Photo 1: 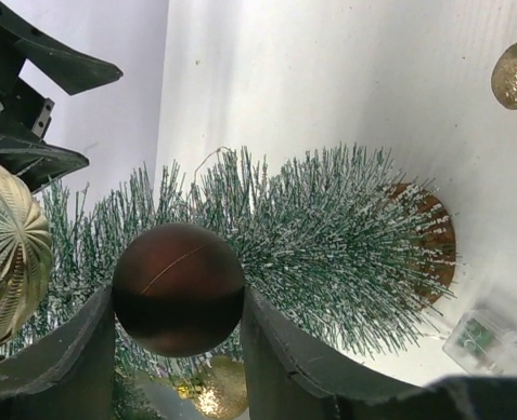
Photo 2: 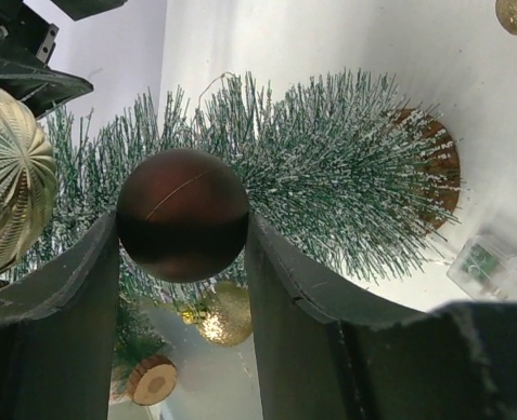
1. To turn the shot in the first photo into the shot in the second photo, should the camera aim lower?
Yes.
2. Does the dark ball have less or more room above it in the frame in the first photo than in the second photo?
More.
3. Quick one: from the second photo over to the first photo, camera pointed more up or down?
Up.
